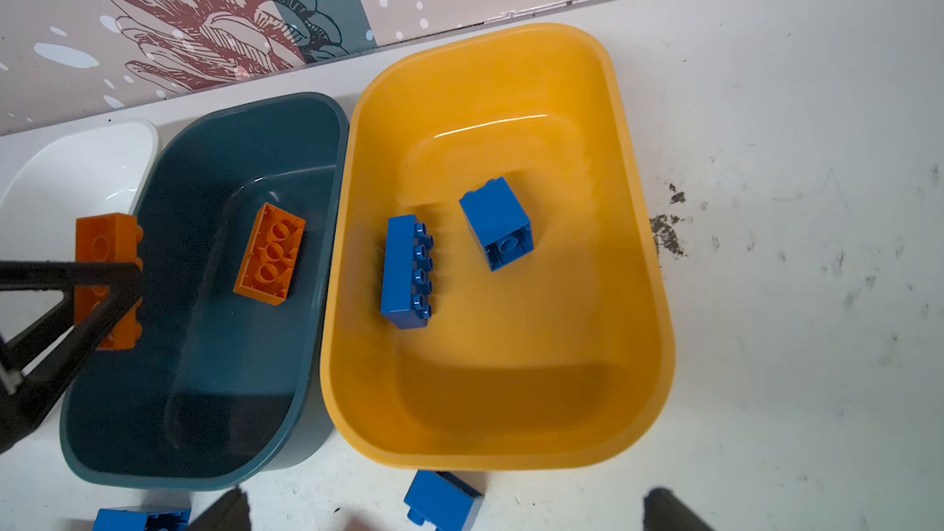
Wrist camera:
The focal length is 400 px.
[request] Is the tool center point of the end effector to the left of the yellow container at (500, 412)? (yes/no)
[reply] yes
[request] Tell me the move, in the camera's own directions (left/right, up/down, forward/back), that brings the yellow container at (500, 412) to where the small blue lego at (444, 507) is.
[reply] left: 3.2 centimeters, then down: 3.2 centimeters, then back: 3.6 centimeters
